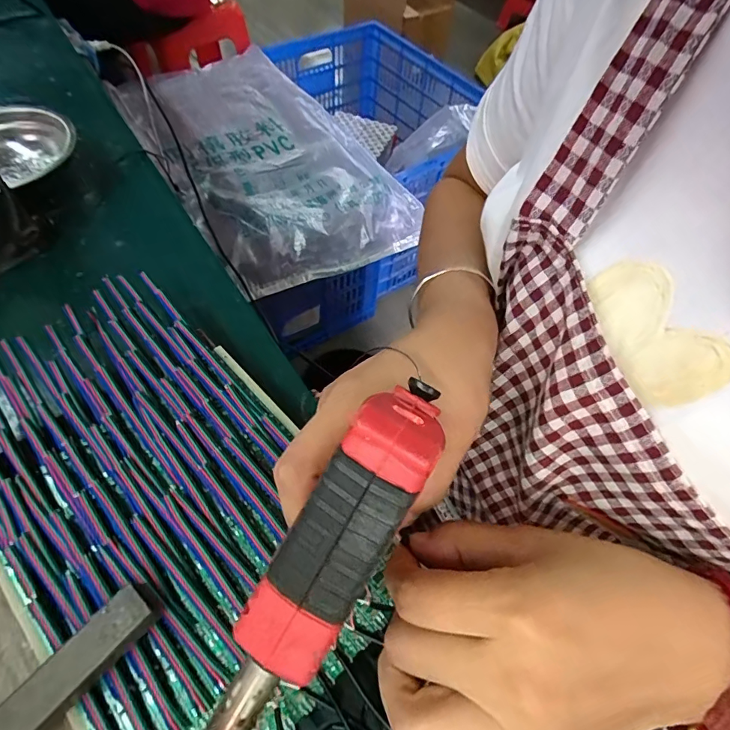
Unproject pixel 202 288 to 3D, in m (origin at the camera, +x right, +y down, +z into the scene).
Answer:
(-0.137, -0.064, 0.367)

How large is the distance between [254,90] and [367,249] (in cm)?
52.4

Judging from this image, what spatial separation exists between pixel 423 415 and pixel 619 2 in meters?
0.198

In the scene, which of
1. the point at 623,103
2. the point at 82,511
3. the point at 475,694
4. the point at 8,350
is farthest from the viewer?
the point at 8,350

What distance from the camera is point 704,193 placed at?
0.167 metres

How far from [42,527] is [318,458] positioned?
17.5cm

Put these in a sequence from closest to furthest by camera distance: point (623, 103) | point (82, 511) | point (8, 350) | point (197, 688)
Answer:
point (623, 103), point (197, 688), point (82, 511), point (8, 350)

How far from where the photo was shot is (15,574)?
223 mm

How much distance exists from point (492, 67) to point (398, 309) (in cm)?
146.1

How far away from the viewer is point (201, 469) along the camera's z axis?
9.96 inches

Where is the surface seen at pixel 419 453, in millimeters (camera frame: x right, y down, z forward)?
(15, 25, 124)

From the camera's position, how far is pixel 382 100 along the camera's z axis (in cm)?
149.4

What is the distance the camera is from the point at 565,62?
8.99 inches

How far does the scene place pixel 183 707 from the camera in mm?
200

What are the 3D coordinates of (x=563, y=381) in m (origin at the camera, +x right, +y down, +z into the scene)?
(0.089, 0.008, 0.196)

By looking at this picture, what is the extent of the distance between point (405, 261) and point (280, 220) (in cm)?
52.2

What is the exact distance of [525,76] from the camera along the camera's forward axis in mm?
271

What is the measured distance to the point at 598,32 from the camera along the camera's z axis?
19.4 centimetres

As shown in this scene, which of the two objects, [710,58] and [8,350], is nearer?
[710,58]

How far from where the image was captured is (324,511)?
0.125m

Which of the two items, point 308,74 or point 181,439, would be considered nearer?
point 181,439

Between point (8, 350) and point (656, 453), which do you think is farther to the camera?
point (8, 350)

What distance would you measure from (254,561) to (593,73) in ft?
0.958
